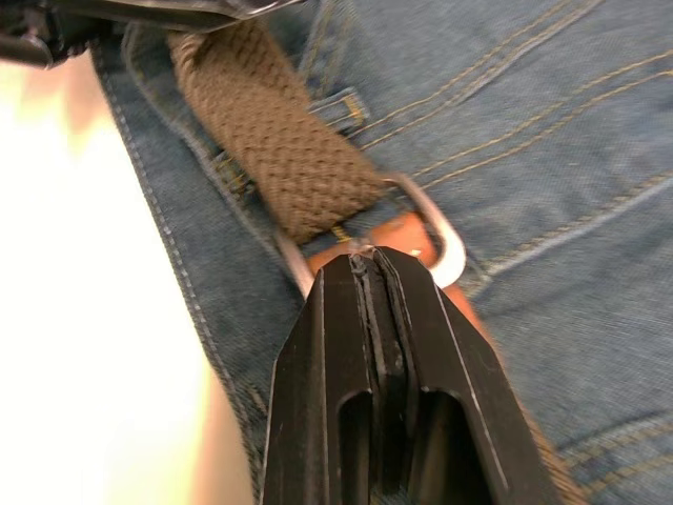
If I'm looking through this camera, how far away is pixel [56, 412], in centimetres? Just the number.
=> 12.0
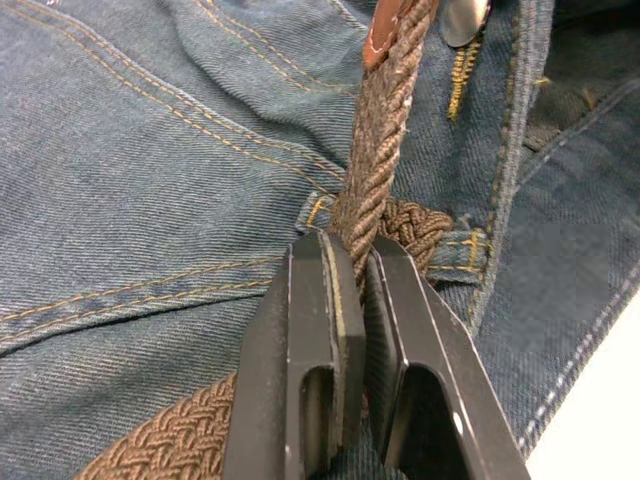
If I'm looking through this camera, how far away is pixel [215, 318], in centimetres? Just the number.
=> 10.2
